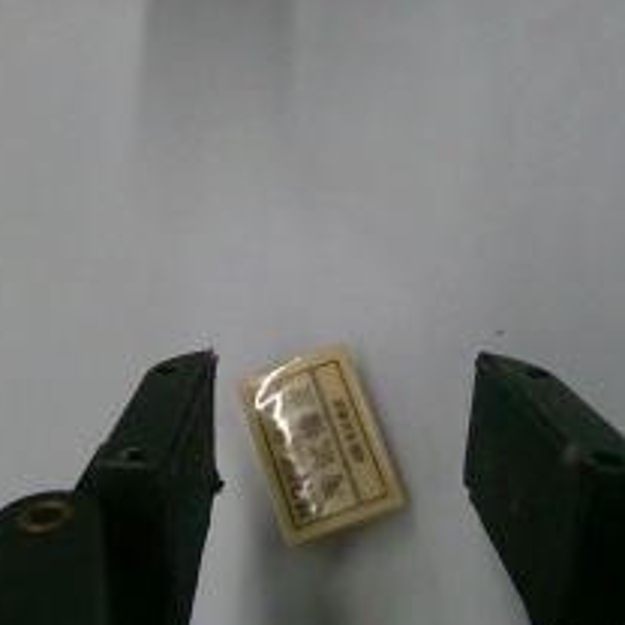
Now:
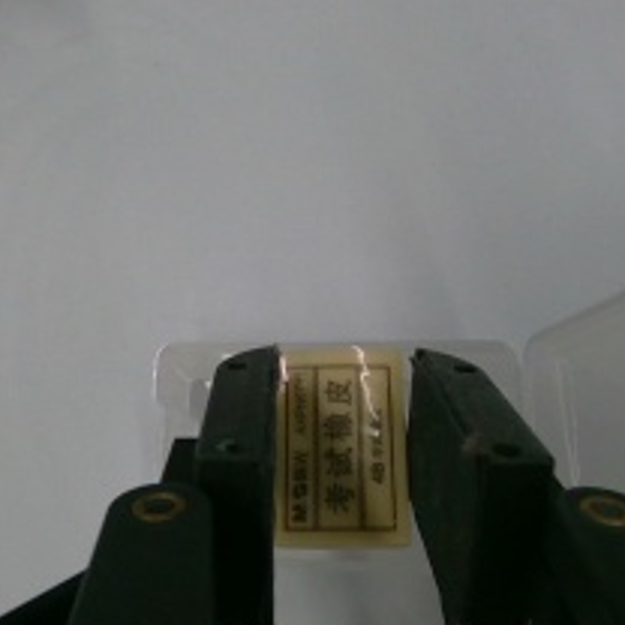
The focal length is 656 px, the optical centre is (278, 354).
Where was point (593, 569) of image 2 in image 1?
on the gripper
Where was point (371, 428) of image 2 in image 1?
moved
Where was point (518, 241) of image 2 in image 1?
out of view
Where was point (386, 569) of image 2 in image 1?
out of view
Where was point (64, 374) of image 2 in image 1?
[620, 337]
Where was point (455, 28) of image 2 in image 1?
out of view
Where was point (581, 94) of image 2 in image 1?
out of view
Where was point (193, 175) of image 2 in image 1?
out of view
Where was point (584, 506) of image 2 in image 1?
on the gripper
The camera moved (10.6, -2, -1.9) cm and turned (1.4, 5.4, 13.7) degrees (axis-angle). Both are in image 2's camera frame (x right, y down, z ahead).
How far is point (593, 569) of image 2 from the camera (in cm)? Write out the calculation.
Match in image 1: it moves with the camera, so can't triangulate
Depth ≈ 5.9 cm
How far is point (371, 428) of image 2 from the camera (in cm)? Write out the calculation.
Match in image 1: it moved, so can't triangulate
Depth ≈ 8.9 cm
